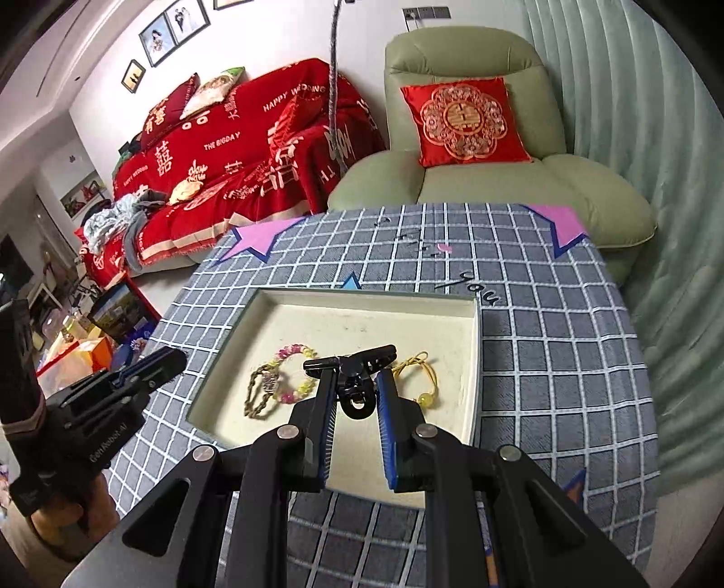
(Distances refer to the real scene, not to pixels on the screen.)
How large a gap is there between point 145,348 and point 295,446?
1.679 feet

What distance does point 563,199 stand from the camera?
543mm

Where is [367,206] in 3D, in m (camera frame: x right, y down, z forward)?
(0.031, -0.255, 0.657)

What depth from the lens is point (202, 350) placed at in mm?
375

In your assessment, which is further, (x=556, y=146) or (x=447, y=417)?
(x=556, y=146)

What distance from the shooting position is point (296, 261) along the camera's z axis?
452 millimetres

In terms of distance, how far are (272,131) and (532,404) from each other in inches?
64.85

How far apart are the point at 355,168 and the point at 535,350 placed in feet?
2.448

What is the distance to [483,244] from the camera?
1.225 feet

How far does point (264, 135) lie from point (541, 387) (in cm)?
167.5

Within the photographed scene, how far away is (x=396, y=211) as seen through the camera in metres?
0.485

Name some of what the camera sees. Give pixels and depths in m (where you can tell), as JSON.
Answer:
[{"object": "cream tray", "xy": [472, 362]}, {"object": "braided bracelet", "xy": [260, 391]}, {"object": "black hair clip", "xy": [351, 370], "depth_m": 0.123}]

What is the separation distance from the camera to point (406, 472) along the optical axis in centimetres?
6.3

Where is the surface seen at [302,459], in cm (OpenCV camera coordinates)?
(-1.4, 4.1, 6.7)

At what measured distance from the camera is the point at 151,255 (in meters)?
1.366

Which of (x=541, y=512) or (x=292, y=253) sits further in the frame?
(x=292, y=253)

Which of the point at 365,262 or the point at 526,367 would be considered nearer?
the point at 526,367

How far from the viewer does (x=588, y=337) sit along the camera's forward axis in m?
0.237
